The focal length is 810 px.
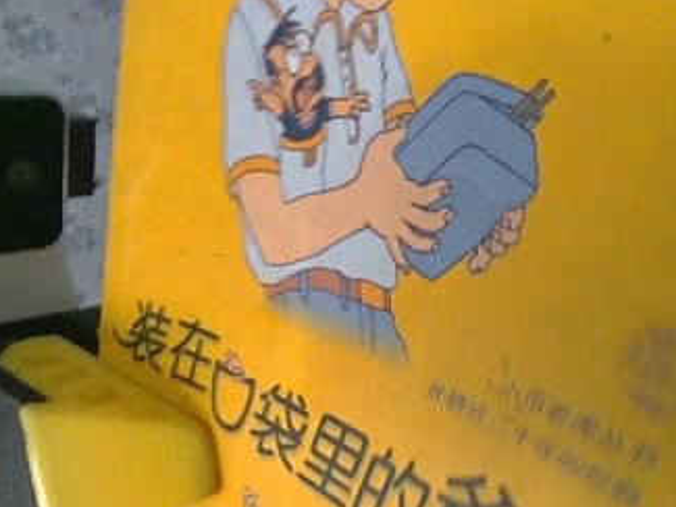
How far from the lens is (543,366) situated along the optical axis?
96mm

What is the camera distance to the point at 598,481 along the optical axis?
3.58 inches

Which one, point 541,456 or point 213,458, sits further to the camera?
point 213,458

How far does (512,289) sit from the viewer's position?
0.099 m

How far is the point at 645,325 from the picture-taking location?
8.7 centimetres

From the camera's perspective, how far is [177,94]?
0.514 ft

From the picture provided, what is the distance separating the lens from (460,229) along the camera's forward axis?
106 millimetres

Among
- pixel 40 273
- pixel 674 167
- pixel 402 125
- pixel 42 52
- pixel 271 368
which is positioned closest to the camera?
pixel 674 167

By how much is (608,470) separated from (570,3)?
0.053 m

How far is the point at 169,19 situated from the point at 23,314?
0.330 ft

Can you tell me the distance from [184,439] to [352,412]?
1.93 inches

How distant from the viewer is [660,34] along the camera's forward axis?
0.280 feet

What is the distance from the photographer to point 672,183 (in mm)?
85

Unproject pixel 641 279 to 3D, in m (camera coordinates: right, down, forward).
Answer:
(0.033, 0.003, 0.087)

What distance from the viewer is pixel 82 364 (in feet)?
0.600

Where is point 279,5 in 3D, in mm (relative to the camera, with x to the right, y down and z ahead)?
(-9, -39, 134)

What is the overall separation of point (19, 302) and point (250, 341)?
100 mm

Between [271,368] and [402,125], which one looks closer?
[402,125]

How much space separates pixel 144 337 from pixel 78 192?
7.4 centimetres

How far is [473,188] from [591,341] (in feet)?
0.083

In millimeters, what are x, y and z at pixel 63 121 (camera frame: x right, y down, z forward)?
(-72, -34, 218)

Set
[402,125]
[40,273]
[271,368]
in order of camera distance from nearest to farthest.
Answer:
[402,125] → [271,368] → [40,273]

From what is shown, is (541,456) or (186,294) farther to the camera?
(186,294)
